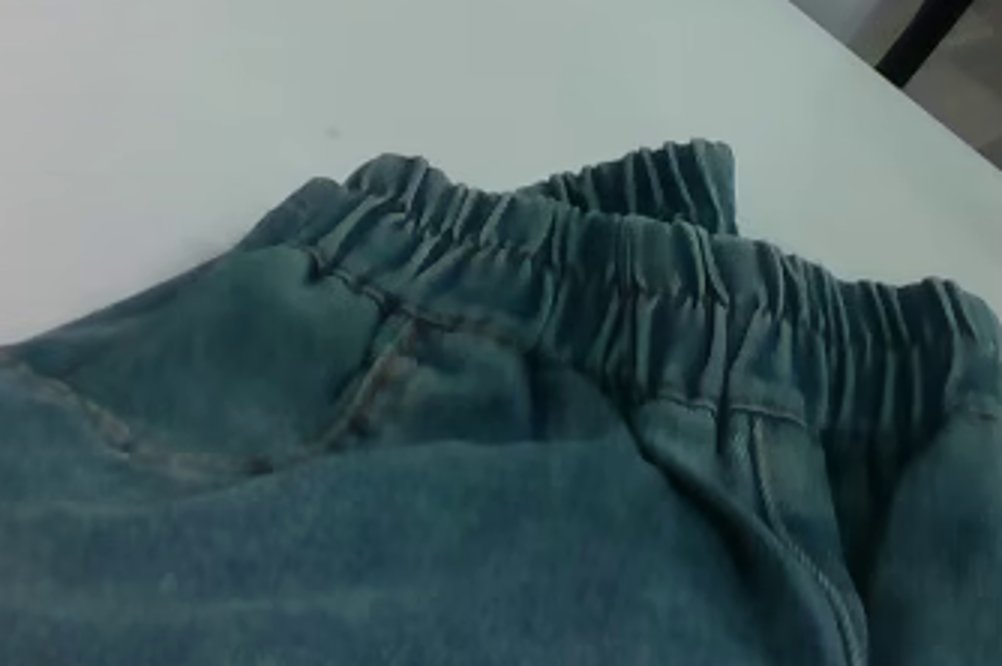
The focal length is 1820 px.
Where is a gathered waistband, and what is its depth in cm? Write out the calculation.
Location: (604, 268)
Opposite edges: (296, 197), (997, 332)
Apparent size = sqrt((997 - 296)^2 + (332 - 197)^2) = 714 px
True size: about 16.9 cm
Distance = focal length * true size / apparent size = 1820 * 16.9 / 714 = 43.1 cm
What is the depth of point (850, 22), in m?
0.94
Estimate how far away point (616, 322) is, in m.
0.41
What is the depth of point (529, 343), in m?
0.41
